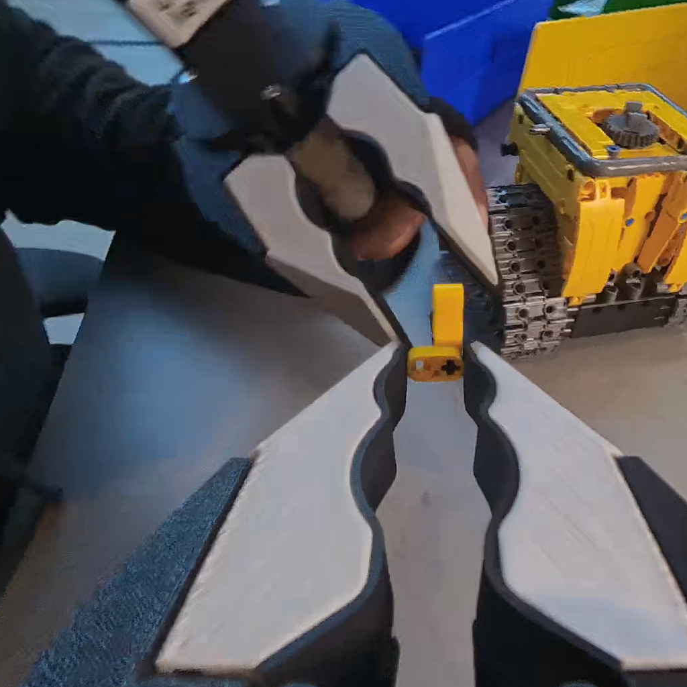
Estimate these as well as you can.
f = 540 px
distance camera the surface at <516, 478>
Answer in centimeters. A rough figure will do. 8 cm
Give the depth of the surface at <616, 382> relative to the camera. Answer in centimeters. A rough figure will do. 29 cm
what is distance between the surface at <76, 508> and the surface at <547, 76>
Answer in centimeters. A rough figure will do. 48 cm
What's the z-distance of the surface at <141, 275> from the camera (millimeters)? 388 mm
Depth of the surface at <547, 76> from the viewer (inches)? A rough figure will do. 19 in
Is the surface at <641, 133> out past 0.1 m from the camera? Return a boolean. True
